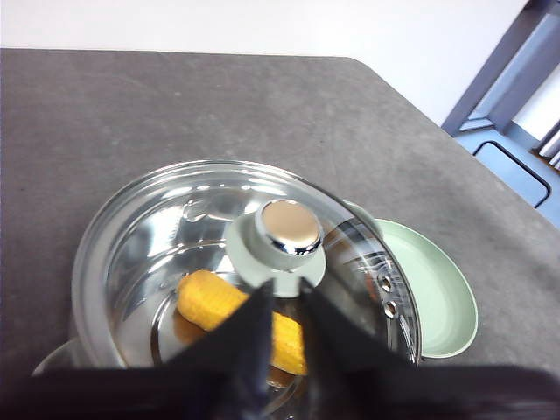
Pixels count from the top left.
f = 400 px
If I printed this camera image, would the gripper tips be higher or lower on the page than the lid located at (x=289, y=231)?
The gripper tips are lower in the camera image.
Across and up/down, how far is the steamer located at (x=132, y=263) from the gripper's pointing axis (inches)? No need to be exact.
Move 5 inches left and 3 inches down.
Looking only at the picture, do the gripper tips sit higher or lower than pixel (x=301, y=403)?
In the picture, the gripper tips appear higher than pixel (x=301, y=403).
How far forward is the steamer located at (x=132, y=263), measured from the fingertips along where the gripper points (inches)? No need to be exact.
I'd say 6 inches.
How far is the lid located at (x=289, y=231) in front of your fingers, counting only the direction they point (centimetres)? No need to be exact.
About 11 centimetres, forward only.
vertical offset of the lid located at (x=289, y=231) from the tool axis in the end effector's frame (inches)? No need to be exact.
Go 1 inch down.
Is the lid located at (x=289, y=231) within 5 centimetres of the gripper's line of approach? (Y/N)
Y.
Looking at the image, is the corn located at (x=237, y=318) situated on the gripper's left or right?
The answer is left.
